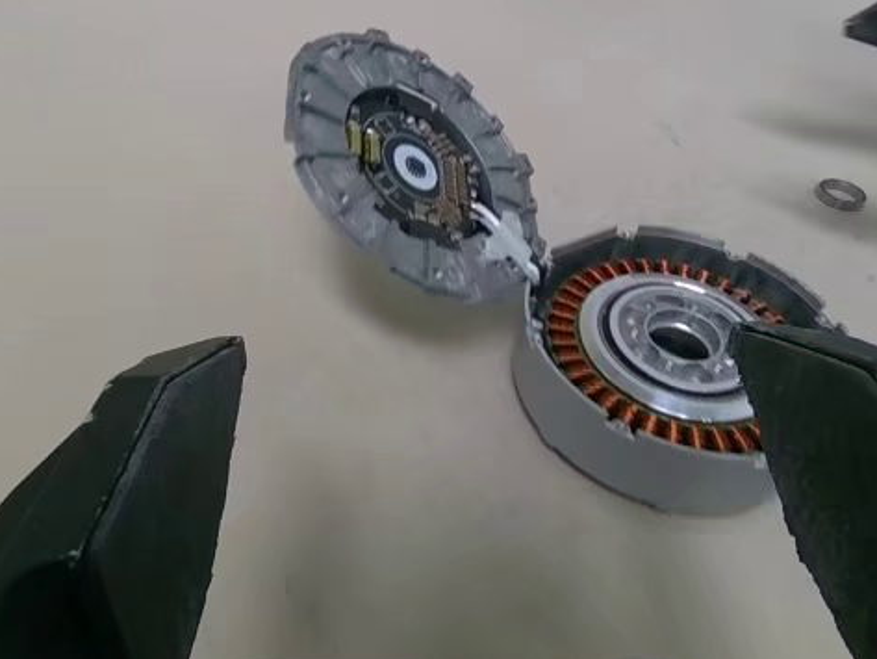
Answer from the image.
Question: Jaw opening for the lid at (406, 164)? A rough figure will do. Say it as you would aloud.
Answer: eighty-six millimetres

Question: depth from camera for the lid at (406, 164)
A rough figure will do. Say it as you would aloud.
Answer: two hundred millimetres

